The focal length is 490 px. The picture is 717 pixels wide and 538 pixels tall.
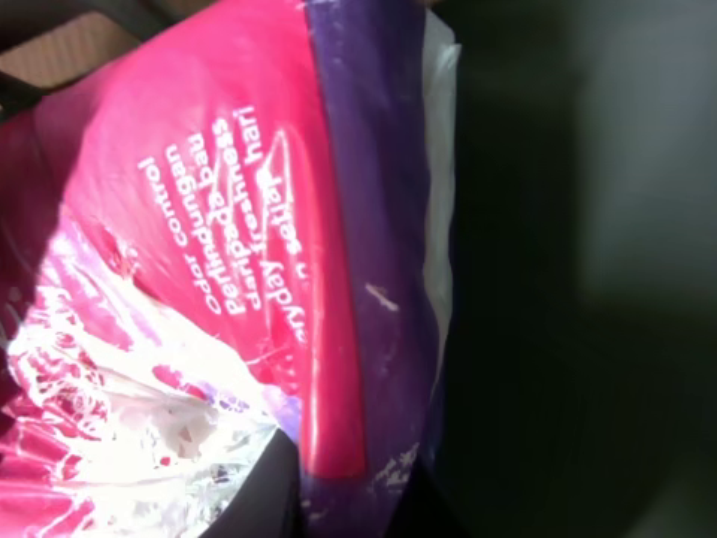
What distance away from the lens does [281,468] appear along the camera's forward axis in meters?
0.07

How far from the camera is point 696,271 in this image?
0.415 ft

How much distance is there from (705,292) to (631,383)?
29 millimetres

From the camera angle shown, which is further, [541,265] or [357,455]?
[541,265]

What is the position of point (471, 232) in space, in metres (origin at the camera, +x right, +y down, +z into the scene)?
(0.032, -0.010, 0.139)

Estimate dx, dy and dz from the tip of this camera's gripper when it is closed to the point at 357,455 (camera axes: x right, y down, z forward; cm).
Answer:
(0.6, -0.7, -2.6)

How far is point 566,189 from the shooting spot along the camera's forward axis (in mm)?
133

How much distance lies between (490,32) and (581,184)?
0.05 metres

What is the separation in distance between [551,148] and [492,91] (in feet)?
0.07

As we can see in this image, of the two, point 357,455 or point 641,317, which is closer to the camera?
point 357,455

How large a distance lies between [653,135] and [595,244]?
0.03m

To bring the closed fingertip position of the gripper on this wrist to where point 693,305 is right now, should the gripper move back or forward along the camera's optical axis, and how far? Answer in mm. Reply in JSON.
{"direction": "forward", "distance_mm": 32}

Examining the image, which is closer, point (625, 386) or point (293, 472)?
point (293, 472)

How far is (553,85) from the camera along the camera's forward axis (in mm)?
134

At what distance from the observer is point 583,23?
0.432 ft

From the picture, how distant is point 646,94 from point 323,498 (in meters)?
0.13

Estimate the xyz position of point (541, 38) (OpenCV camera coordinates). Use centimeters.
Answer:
(5.0, -6.3, 13.4)

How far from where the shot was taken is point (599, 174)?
0.431 ft

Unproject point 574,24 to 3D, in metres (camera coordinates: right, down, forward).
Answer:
(0.058, -0.065, 0.132)

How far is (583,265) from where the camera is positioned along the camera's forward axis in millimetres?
133

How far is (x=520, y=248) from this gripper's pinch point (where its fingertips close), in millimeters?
76

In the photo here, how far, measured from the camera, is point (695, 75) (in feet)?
0.41

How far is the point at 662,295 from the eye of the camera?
0.13 metres

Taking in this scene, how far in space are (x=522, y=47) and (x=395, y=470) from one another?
0.384 ft
